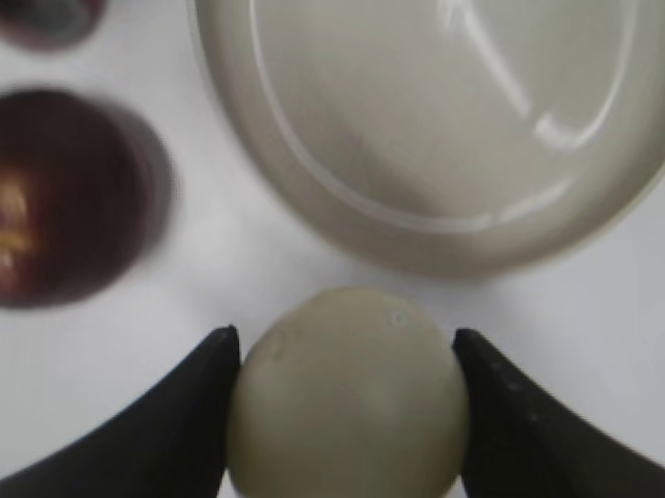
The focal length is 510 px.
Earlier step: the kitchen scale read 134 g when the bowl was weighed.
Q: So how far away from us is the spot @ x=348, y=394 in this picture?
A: around 88 mm
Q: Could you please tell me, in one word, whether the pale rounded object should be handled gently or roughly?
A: Gently
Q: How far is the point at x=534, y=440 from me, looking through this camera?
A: around 75 mm
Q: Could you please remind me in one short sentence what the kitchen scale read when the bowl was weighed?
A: The kitchen scale read 134 g.
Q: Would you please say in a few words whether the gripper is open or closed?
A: Closed around a pale rounded object
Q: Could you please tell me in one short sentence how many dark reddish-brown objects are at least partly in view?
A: Two dark reddish-brown objects are at least partly in view.
